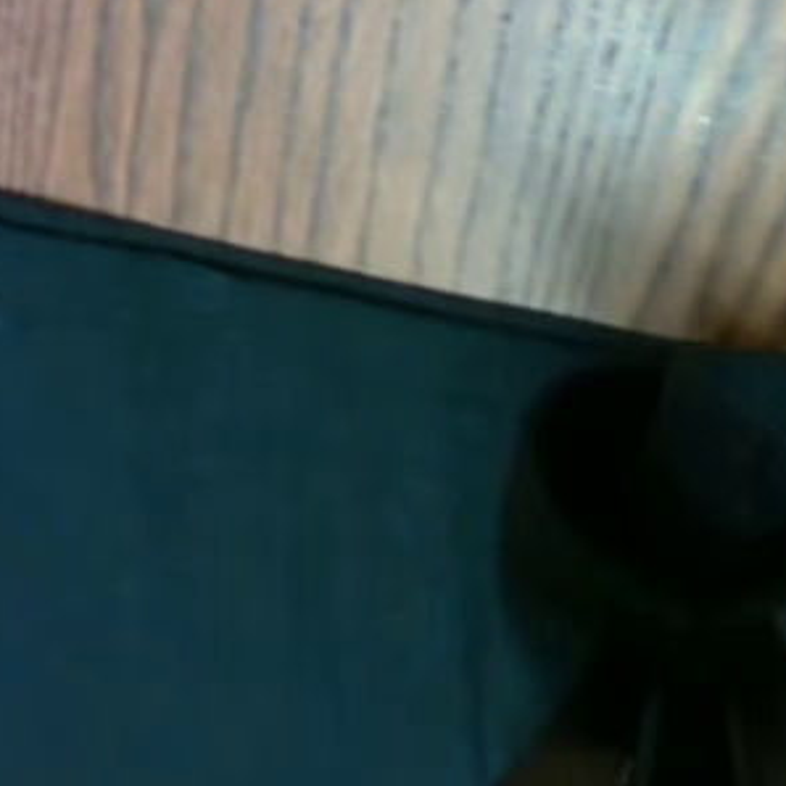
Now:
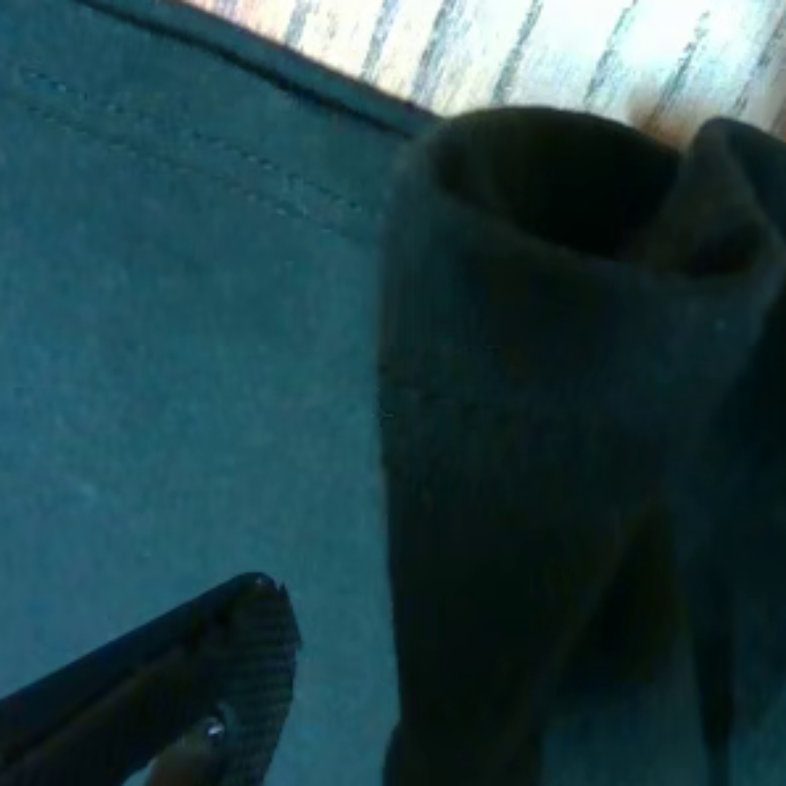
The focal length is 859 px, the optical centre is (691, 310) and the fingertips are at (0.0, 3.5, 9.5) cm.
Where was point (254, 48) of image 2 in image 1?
[198, 247]
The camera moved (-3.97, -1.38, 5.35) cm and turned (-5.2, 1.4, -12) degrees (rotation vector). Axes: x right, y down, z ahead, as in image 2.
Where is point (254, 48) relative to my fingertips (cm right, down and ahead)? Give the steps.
In image 1: (198, 247)
Lens distortion: small
Corrected for the turn = (198, 247) rotated by (5.2, -1.4, 12) degrees = (194, 60)
Parallax in x = 194 − 254 = -60 px
Pixels from centre = 194 − 691 = -497 px
Depth = (focal length × move right − pixels from centre × move ahead) ÷ parallax = (859 × (-3.97) − (-497) × 5.35) ÷ (-60) = (-3410.23 − (-2658.95)) ÷ (-60) = -751.28 ÷ (-60) = 12.5 cm
Right of the camera = (x − centre x) × depth ÷ focal length = (254 − 691) × 12.5 ÷ 859 = -6.4 cm
Down from the camera = (y − centre y) × depth ÷ focal length = (48 − 310) × 12.5 ÷ 859 = -3.8 cm
Offset = (right, down, depth) − fingertips = (-6.4, -3.8, 12.5) − (0.0, 3.5, 9.5) = (-6.4, -7.3, 3.0) cm
Between the fingers? no
